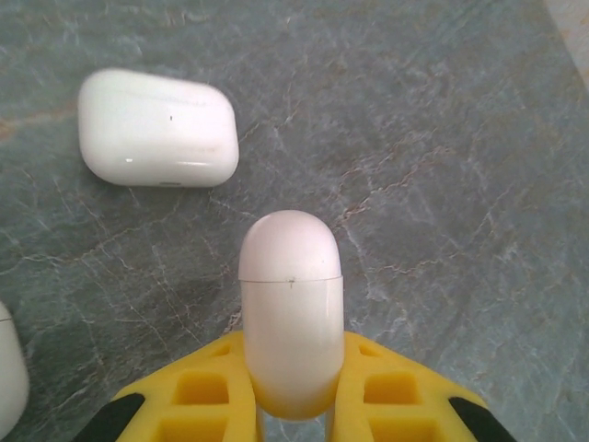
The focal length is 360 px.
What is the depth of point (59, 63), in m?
0.142
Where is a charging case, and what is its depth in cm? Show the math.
Location: (292, 314)
Opposite edges: (285, 211), (302, 419)
Apparent size = sqrt((302 - 285)**2 + (419 - 211)**2) = 209 px
Actual size ~ 4.0 cm
Distance = focal length * actual size / apparent size = 360 * 4.0 / 209 = 6.9 cm
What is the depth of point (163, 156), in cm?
13.3
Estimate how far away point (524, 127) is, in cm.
34.4
